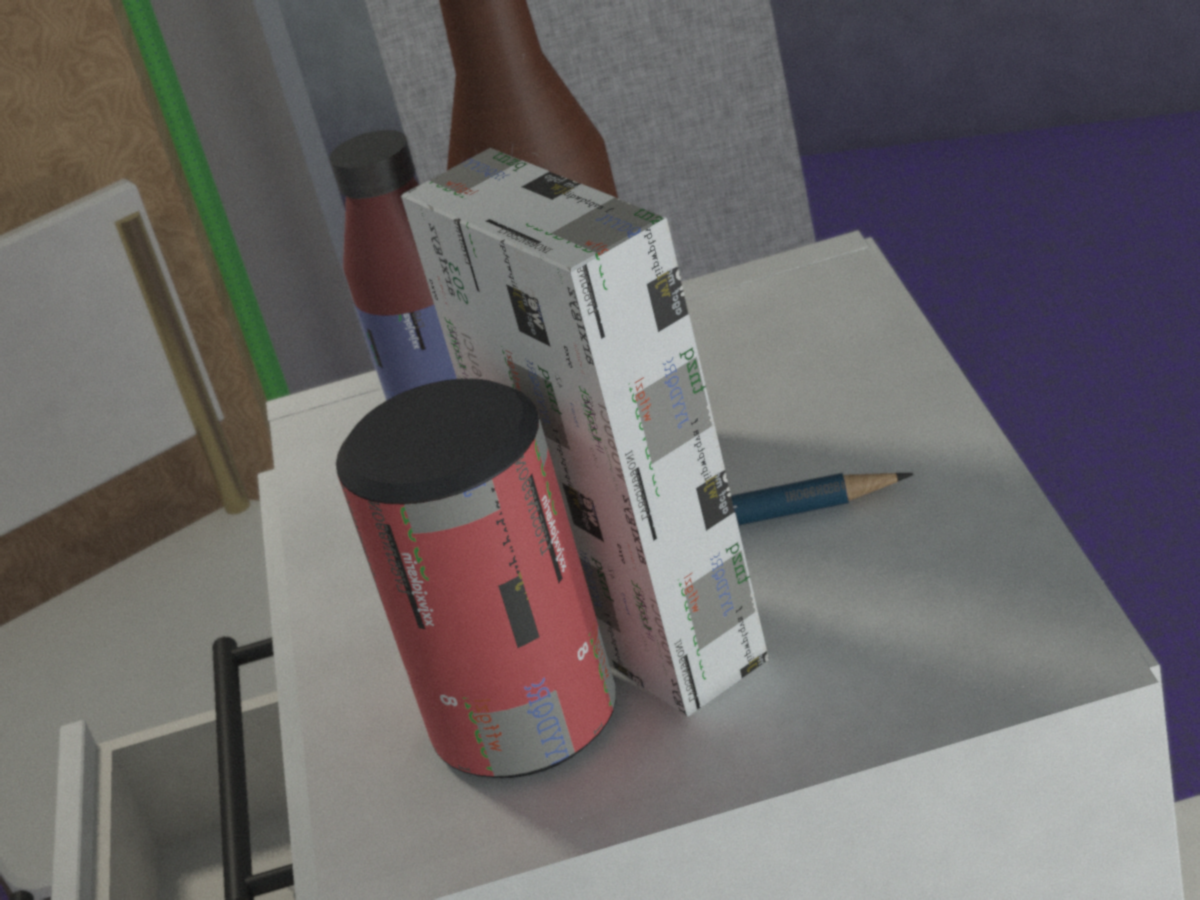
Q: The surface at (x=342, y=26) further away than the box located at (x=604, y=404)?
a: Yes
b: No
A: a
Q: Camera-to-surface at (x=500, y=595) range?
a: 18.7 cm
b: 128.8 cm
c: 67.7 cm
d: 35.6 cm
A: c
Q: What depth does the camera see the can located at (x=479, y=575) at?
a: 17.2 cm
b: 67.1 cm
c: 34.0 cm
A: b
Q: Given 190 cm, is the surface at (x=147, y=883) nearer the camera than that?
a: No
b: Yes
A: b
Q: For this image, determine the depth of the surface at (x=800, y=529).
a: 80.1 cm
b: 53.8 cm
A: a
Q: Need depth of the surface at (x=904, y=781) from the camera.
a: 45.6 cm
b: 159.2 cm
c: 104.9 cm
d: 69.2 cm
A: d
